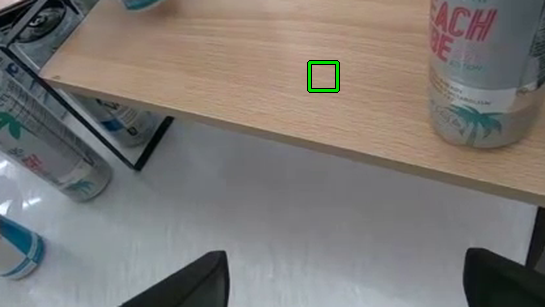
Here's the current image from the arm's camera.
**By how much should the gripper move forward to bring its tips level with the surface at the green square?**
19.1 centimetres more.

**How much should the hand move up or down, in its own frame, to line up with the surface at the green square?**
You need 3.8 centimetres up.

